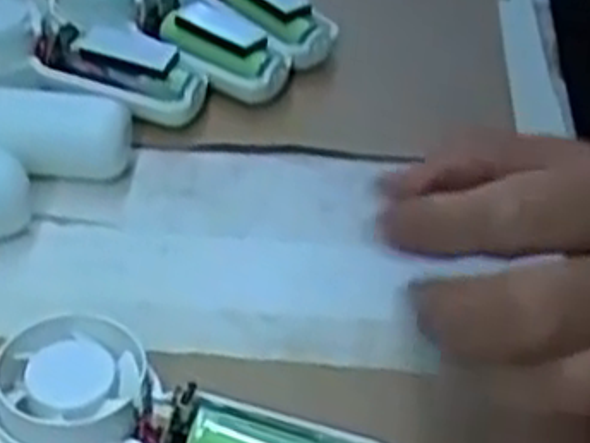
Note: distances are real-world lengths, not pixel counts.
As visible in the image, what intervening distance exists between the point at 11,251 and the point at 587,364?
209 millimetres

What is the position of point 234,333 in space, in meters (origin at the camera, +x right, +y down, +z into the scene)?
(-0.019, 0.035, 0.370)

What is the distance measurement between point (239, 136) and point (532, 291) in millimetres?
200

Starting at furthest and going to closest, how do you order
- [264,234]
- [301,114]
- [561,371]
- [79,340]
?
[301,114], [264,234], [79,340], [561,371]

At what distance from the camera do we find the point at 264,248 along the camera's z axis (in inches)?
15.77

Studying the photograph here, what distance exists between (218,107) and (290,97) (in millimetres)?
29

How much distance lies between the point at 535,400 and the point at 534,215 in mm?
43

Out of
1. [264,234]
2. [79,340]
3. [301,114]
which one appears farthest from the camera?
[301,114]

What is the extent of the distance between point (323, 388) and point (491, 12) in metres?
0.240

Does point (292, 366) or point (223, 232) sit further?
point (223, 232)

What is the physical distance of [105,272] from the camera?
0.390m

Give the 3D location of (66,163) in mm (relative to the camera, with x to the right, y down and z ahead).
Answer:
(-83, -21, 422)

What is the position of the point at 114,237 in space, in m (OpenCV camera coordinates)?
(-0.063, 0.006, 0.403)

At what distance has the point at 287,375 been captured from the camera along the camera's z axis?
35.9cm

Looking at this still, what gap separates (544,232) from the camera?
27.8 cm

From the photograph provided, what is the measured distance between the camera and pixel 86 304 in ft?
1.241

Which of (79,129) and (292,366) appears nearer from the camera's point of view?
(292,366)

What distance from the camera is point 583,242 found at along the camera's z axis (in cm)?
28.0

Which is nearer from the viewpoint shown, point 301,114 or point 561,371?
point 561,371

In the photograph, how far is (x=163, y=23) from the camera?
1.540 feet

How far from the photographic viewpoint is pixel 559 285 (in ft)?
0.881

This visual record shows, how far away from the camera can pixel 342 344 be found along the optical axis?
366 millimetres

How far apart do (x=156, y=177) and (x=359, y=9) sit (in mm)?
139
